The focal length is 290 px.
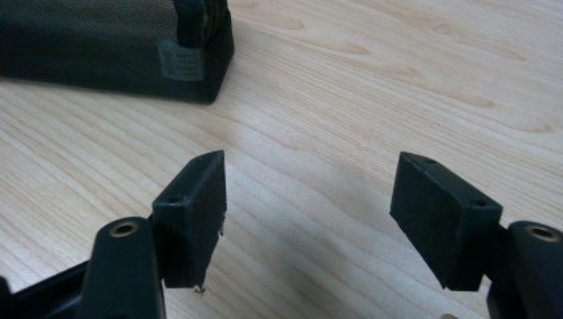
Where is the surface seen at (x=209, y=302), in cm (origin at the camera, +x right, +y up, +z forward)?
(-2.9, -5.7, 11.5)

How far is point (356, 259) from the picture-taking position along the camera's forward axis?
0.13 metres

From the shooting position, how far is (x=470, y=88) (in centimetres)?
18.4

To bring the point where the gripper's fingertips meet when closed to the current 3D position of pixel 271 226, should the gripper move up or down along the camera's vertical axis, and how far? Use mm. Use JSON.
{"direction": "down", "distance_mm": 24}

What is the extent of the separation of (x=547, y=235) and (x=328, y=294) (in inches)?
3.08

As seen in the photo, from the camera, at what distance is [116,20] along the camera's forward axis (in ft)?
0.44

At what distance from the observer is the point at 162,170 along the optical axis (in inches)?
5.65

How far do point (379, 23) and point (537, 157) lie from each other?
0.13m

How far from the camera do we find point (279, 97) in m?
0.17

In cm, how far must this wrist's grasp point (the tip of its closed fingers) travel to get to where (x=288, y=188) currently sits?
3.1

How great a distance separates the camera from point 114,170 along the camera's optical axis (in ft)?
0.47

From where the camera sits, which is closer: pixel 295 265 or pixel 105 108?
pixel 295 265

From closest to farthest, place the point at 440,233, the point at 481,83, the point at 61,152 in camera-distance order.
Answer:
1. the point at 440,233
2. the point at 61,152
3. the point at 481,83

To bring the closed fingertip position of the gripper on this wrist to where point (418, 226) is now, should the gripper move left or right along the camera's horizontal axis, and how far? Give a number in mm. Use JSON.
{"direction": "right", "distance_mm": 32}

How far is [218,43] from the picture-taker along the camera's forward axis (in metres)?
0.15

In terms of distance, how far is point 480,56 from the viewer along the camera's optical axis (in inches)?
7.88

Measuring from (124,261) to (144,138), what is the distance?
11.0cm

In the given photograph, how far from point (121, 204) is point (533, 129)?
0.751ft

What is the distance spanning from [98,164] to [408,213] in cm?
14.2

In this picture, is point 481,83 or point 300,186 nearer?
point 300,186

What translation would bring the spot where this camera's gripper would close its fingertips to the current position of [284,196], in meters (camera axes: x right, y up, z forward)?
(-0.007, -0.011, 0.028)

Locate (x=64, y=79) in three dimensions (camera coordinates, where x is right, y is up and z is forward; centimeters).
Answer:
(-12.0, 4.4, 15.9)

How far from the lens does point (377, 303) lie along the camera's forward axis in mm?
118

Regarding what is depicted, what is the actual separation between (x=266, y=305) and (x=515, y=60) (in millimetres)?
228

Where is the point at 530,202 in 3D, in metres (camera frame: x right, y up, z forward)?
(0.126, -0.022, 0.144)

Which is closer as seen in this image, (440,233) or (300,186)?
(440,233)

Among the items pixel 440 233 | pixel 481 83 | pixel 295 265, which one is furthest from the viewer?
pixel 481 83
